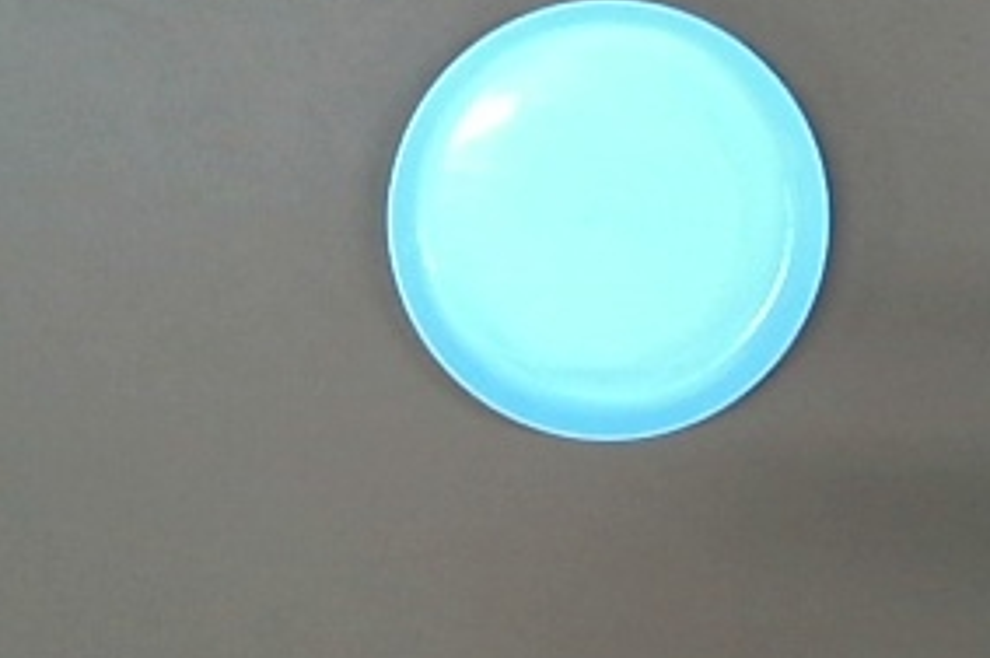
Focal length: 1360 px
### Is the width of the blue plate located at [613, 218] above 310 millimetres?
no

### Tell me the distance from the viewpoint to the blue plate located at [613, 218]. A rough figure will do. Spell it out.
five hundred eighty-five millimetres

